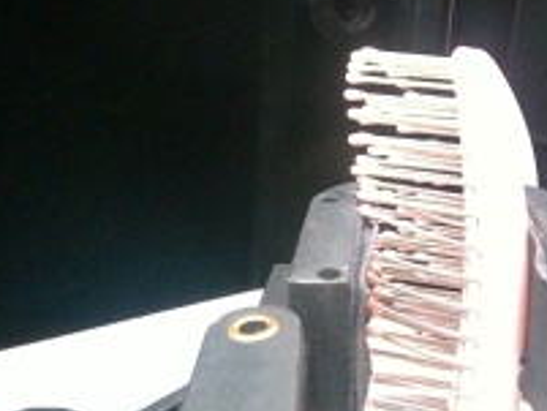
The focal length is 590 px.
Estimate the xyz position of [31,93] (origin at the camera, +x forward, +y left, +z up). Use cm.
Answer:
(104.9, 38.5, 18.3)

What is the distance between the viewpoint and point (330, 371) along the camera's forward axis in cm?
7.6

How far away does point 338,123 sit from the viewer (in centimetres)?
137.6

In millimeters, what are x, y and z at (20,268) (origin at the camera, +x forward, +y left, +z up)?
(1125, 428, -108)

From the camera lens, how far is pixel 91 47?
1071 millimetres

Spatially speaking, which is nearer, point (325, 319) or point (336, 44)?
point (325, 319)

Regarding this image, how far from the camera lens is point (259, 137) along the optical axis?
4.225 feet

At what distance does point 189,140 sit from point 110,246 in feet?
0.82

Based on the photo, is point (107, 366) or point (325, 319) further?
point (107, 366)

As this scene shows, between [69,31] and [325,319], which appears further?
[69,31]

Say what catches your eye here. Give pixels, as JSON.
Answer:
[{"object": "brush", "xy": [466, 197]}]

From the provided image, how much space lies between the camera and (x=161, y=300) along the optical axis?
50.53 inches

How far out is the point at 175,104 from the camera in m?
1.18

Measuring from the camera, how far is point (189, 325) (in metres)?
0.53

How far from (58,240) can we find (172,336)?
69.9 cm

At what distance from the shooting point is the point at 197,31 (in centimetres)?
115.4

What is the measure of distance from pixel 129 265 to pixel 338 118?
55.1 cm

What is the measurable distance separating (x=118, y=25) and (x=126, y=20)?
17 mm
